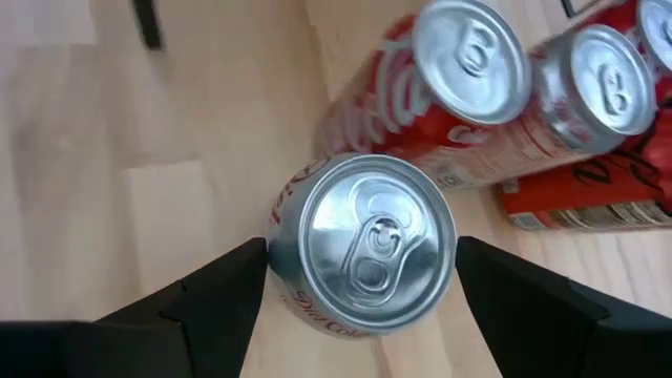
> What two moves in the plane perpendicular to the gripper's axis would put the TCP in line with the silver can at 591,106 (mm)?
Right by 106 mm, up by 38 mm.
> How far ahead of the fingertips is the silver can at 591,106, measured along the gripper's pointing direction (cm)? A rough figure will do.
~6 cm.
